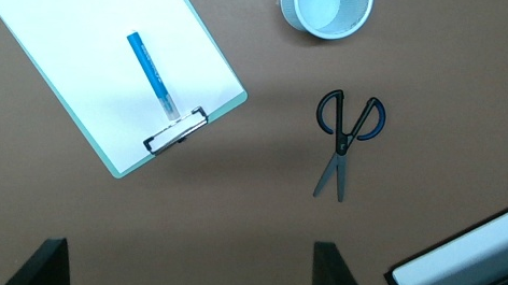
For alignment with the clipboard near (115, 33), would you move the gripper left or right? Measured against the claw, the clipboard near (115, 33) lies left.
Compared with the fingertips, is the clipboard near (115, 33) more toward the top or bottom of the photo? The clipboard near (115, 33) is nearer the top of the photo than the fingertips.
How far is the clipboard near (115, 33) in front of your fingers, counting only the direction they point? Measured along the approach axis, the fingertips are short of the clipboard near (115, 33) by 40.7 cm.
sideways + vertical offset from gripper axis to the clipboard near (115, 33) The sideways and vertical offset from the gripper's axis to the clipboard near (115, 33) is 12.8 cm left and 10.3 cm up.
